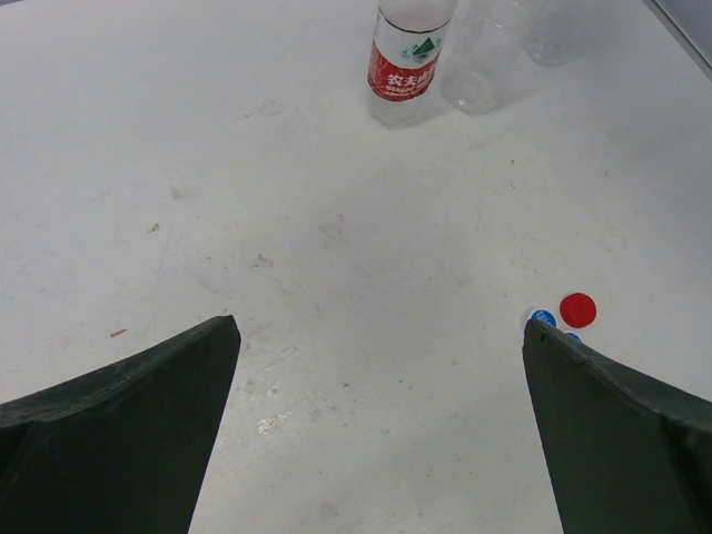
What's the distance to the surface at (403, 206) from the camera position?
Options: 46 centimeters | 74 centimeters | 28 centimeters

46 centimeters

Where along the depth axis is the surface at (488, 249), counting from the camera?
Options: 9 centimeters | 21 centimeters | 4 centimeters | 45 centimeters

45 centimeters

The surface at (302, 292) is how far from the camera?
Options: 25 centimeters | 9 centimeters | 15 centimeters | 42 centimeters

42 centimeters

The surface at (7, 203) closer than 100 centimeters to the lens?
Options: Yes | No

Yes

How far into the scene is the surface at (639, 503), counting from the camera?
Options: 4 centimeters | 7 centimeters

7 centimeters

Judge whether the surface at (203, 309) lies more than 50 centimeters away from the camera.
Options: Yes | No

No

Please report the distance between the lens and the surface at (124, 330).
Options: 11 centimeters | 40 centimeters | 6 centimeters | 21 centimeters

40 centimeters

